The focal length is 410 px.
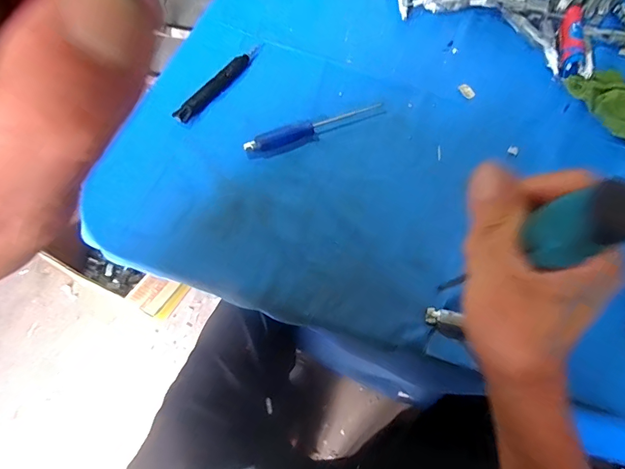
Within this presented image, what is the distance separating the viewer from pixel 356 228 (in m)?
0.469

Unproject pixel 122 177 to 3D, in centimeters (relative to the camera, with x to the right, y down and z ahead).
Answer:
(-22.0, -6.6, 50.9)

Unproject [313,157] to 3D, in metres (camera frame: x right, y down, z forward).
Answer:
(0.003, -0.098, 0.519)

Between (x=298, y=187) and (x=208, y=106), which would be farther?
(x=208, y=106)

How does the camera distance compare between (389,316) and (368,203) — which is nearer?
(389,316)

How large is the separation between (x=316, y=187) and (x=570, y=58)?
0.402 meters

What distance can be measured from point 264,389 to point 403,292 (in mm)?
466

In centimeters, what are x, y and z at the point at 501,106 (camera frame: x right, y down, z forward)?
(26.3, -17.7, 53.7)

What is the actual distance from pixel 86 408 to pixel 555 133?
45.94 inches

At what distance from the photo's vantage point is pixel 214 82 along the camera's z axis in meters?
0.570

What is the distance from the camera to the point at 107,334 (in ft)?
3.600

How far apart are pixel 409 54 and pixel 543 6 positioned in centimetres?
22.0

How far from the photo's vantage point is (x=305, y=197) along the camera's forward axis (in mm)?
493

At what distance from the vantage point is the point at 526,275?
0.186m

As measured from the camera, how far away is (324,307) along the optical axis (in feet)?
1.435

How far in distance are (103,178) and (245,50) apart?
26.2 centimetres

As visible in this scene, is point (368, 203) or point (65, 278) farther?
point (65, 278)

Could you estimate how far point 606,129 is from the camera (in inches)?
19.63

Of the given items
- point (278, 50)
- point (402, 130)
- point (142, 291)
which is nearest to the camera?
point (402, 130)

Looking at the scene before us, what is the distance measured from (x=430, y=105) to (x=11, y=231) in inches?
20.62

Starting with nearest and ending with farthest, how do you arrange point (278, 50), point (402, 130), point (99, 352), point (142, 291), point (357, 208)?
point (357, 208)
point (402, 130)
point (278, 50)
point (142, 291)
point (99, 352)

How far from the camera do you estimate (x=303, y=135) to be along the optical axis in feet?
1.730

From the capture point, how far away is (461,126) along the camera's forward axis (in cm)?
52.2
